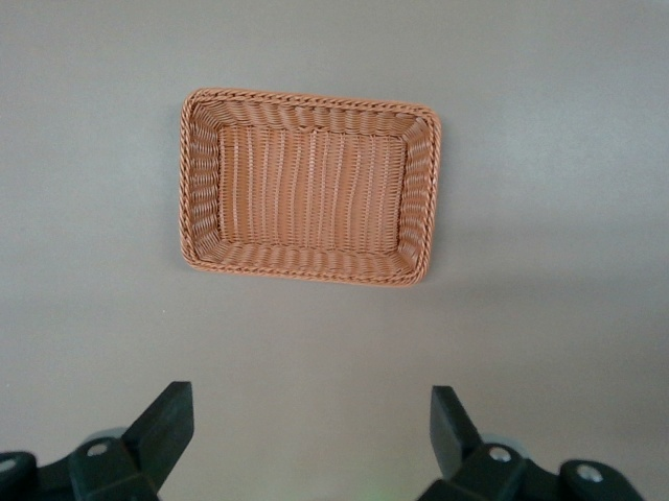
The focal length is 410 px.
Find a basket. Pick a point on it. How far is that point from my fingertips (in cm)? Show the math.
Where the fingertips would meet: at (312, 408), depth ≈ 16.4 cm
Basket: at (305, 187), depth ≈ 60.0 cm
Forward = object depth − fingertip depth = 60.0 − 16.4 = 43.6 cm
Right of the fingertips ≈ -3.7 cm
Down from the fingertips ≈ -16.2 cm
Straight-line distance = √(forward² + right² + down²) = √(43.6² + (-3.7)² + (-16.2)²) = 46.7 cm
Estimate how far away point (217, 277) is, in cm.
62.7
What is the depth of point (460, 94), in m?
0.581
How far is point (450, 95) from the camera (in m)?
0.581
